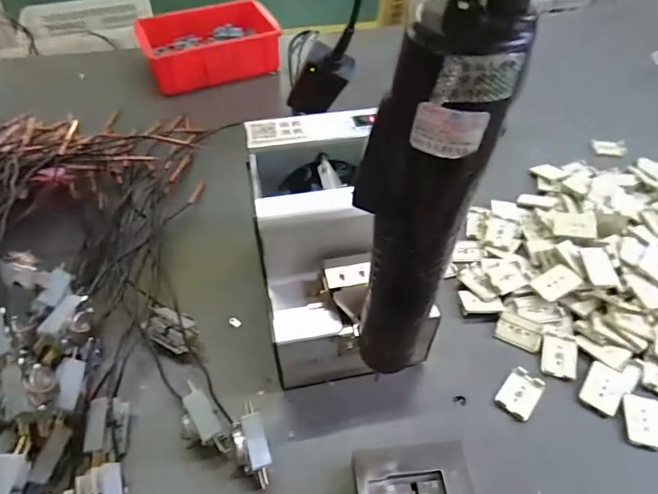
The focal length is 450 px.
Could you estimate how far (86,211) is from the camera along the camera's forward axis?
49.0 cm

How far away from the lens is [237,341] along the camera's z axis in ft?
1.33

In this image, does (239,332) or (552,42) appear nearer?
(239,332)

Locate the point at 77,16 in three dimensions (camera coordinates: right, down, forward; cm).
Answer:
(-106.6, -97.4, 187.6)

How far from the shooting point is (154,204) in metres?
0.49

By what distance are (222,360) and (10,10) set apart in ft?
7.60

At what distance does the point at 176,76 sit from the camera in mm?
653

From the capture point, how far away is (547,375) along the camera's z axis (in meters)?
0.38

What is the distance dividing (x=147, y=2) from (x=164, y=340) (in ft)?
6.63

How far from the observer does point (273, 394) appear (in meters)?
0.37

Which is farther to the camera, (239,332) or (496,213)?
(496,213)

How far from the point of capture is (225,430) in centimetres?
33.3

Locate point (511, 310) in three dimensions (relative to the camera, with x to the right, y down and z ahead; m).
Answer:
(0.169, 0.059, 0.417)

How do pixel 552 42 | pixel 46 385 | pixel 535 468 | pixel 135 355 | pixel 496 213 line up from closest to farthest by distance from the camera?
pixel 46 385
pixel 535 468
pixel 135 355
pixel 496 213
pixel 552 42

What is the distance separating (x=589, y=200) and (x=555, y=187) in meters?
0.04

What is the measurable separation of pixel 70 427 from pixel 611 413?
1.363 ft

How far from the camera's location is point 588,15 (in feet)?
6.30

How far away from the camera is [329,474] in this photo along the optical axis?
342 millimetres

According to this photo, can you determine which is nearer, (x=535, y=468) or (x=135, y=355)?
(x=535, y=468)

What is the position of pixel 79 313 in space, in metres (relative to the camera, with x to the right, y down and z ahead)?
(-0.190, 0.050, 0.337)

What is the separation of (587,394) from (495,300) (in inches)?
4.09

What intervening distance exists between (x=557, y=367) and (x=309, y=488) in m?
0.23

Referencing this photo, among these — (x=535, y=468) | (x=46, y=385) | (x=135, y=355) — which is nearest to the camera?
(x=46, y=385)
